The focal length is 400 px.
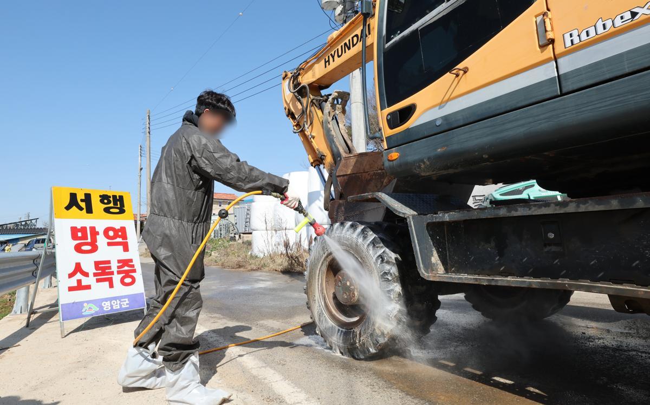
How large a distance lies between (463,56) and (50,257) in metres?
6.31

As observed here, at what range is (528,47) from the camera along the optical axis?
2316mm

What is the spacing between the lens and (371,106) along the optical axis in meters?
16.3

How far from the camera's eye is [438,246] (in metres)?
3.06

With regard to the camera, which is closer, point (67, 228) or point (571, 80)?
point (571, 80)

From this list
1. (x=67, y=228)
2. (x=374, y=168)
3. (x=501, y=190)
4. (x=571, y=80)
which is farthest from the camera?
(x=501, y=190)

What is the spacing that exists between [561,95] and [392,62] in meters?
1.45

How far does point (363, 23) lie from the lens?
3799 mm

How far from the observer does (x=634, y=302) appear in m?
2.82

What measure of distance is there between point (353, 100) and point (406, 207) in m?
7.12

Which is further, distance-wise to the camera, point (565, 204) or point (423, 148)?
point (423, 148)

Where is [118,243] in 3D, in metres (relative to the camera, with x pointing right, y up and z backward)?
(-2.78, -0.55, -5.34)

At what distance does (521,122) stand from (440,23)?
1046 mm

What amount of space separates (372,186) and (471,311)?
8.61 ft

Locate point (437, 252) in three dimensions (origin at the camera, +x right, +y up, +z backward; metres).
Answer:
(0.87, -0.39, -3.05)

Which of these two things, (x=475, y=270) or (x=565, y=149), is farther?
(x=475, y=270)

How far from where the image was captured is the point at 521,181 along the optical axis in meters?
3.30

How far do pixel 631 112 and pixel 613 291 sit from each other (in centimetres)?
91

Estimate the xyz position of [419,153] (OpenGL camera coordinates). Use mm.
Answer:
(721, 374, -3014)

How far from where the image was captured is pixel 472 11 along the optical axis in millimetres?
2666

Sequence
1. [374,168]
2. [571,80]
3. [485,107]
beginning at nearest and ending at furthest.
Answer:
[571,80] → [485,107] → [374,168]

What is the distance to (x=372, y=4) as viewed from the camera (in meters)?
3.59

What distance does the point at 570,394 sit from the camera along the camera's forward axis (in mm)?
2641
